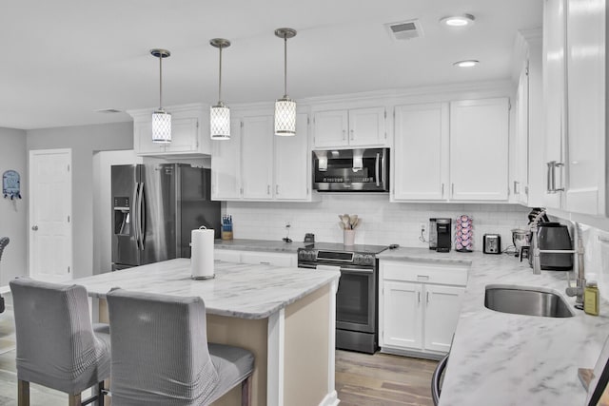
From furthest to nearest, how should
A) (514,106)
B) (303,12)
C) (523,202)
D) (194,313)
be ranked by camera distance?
(514,106) → (523,202) → (303,12) → (194,313)

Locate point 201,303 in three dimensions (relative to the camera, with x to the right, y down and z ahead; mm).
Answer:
(-422, 412, 1885)

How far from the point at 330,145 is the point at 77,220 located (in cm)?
410

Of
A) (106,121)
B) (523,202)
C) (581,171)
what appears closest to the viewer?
(581,171)

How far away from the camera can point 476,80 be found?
3.89 metres

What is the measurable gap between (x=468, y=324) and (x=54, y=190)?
21.6 feet

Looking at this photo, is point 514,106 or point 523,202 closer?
point 523,202

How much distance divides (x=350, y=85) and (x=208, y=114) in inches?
67.7

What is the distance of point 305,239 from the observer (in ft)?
16.3

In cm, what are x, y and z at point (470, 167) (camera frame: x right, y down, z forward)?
(145, -31, 403)

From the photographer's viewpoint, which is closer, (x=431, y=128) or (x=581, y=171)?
(x=581, y=171)

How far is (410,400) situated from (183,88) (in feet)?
10.6

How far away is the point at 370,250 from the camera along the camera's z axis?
4277 mm

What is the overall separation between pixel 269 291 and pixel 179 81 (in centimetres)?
232

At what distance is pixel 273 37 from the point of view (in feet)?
9.36

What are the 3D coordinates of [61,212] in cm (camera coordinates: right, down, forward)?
(-354, 14, 671)

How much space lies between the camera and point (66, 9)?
2445 millimetres

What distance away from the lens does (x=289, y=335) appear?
8.03 ft

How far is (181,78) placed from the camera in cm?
386

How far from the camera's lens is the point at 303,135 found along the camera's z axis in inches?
185

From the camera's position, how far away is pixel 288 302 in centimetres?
221

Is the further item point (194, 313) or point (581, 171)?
point (194, 313)

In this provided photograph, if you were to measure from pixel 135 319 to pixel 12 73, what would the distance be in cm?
294
